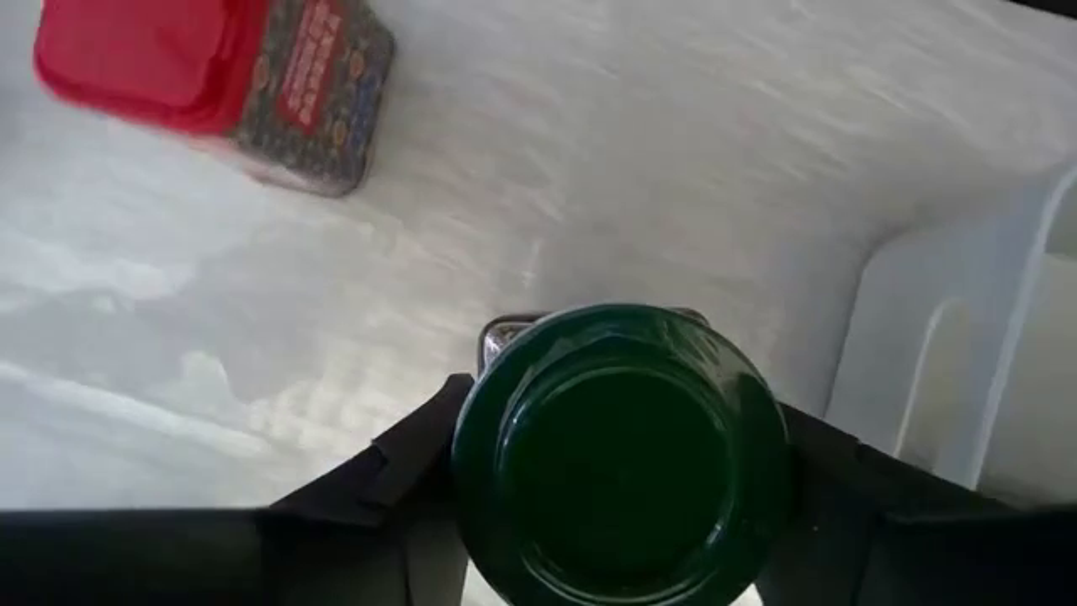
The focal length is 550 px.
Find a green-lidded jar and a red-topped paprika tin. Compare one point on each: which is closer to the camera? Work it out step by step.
Green-lidded jar: at (623, 445), depth ≈ 6.3 cm
Red-topped paprika tin: at (253, 74), depth ≈ 12.1 cm
Comparison: 6.3 < 12.1
Answer: green-lidded jar
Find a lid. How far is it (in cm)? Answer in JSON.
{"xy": [143, 59], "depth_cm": 11.6}
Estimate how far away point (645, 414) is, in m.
0.062
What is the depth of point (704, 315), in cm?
19.0
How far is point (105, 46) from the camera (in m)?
0.116
